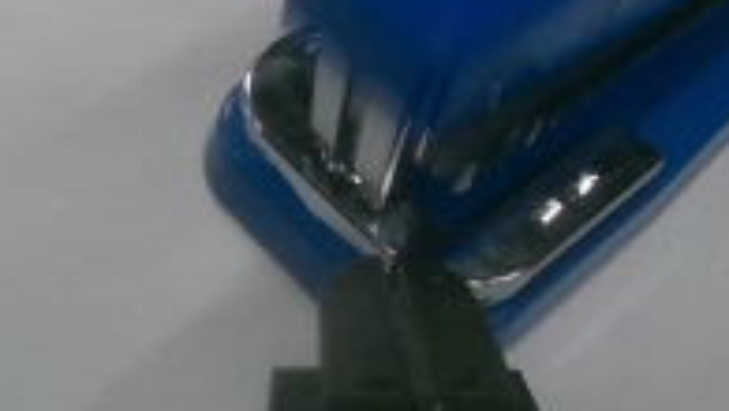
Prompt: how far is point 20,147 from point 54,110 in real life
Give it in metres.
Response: 0.009 metres

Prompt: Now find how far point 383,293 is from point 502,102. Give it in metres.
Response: 0.031 metres

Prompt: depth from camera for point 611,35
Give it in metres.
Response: 0.117 metres

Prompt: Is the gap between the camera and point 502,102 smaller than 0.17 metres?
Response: yes

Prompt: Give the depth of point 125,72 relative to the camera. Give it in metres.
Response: 0.136 metres

